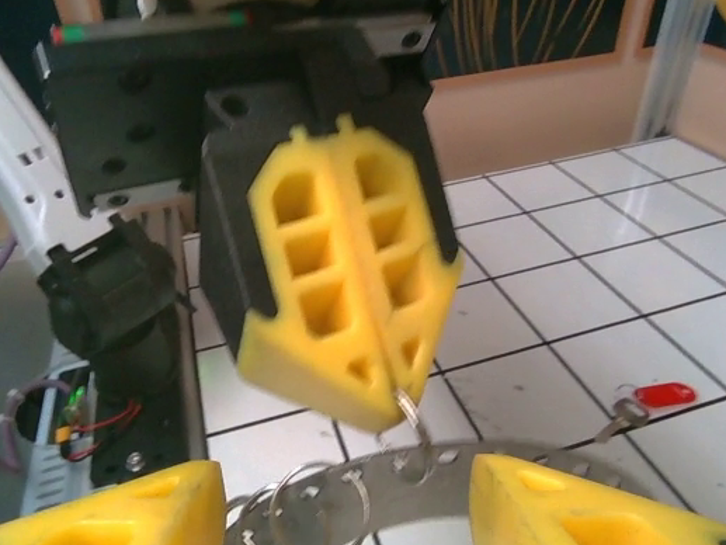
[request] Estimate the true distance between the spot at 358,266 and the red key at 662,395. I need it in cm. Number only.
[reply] 41
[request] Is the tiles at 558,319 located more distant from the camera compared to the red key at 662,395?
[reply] yes
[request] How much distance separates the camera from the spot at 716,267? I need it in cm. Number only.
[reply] 57
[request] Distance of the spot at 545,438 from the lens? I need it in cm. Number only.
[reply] 41
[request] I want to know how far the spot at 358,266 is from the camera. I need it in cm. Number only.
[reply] 12
